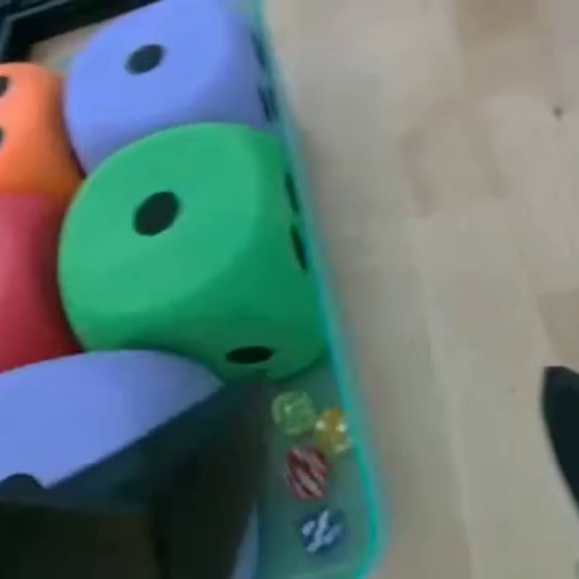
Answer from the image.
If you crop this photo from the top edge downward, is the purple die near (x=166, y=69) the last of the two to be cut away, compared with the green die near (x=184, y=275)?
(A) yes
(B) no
B
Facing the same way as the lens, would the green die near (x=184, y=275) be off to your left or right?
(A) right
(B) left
B
